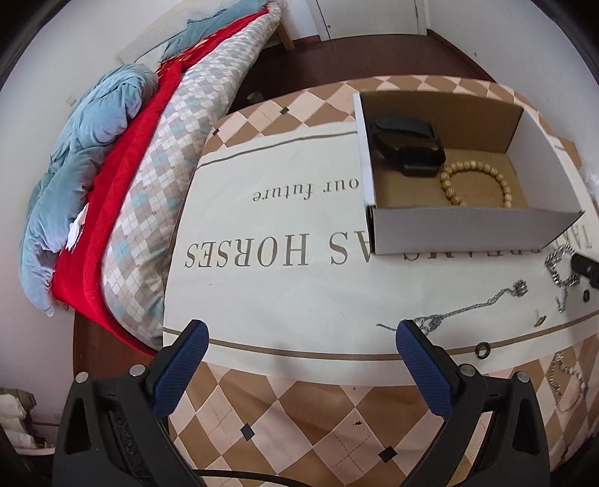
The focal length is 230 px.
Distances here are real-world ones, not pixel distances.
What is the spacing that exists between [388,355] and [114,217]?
410mm

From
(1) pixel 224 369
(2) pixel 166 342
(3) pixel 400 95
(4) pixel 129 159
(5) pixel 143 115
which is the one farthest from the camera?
(5) pixel 143 115

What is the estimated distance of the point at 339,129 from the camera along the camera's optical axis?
23.5cm

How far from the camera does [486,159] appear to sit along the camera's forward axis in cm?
16.7

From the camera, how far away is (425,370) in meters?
0.075

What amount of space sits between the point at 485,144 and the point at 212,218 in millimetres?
314

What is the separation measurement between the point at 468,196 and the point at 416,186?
5.2cm

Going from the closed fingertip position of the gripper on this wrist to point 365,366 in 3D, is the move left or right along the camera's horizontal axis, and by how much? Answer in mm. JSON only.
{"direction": "right", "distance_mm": 47}

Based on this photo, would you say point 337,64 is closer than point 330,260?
No

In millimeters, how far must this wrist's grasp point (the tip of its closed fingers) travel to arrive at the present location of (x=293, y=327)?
52

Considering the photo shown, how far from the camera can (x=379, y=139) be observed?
0.163 metres

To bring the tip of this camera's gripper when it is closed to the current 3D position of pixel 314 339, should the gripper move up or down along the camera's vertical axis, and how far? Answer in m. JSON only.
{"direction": "down", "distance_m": 0.031}

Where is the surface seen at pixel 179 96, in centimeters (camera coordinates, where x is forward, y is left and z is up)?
(41.0, 30.5, 39.3)

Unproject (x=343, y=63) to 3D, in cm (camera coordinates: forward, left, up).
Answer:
(105.4, -26.0, 119.3)

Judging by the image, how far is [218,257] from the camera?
0.223 m

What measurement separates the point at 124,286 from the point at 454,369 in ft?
1.197

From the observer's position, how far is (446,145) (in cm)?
18.2

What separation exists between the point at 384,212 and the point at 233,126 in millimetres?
298

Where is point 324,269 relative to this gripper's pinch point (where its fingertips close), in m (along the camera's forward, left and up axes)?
(0.055, -0.018, 0.023)

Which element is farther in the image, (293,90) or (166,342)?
(293,90)

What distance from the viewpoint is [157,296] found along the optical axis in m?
0.281

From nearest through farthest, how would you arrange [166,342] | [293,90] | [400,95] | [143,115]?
1. [400,95]
2. [166,342]
3. [143,115]
4. [293,90]

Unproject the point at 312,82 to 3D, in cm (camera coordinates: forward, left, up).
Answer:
(103.8, -6.1, 97.3)

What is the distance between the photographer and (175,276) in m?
0.234

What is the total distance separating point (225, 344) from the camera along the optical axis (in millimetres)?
188

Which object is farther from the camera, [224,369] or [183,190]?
[183,190]

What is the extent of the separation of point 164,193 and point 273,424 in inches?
14.00
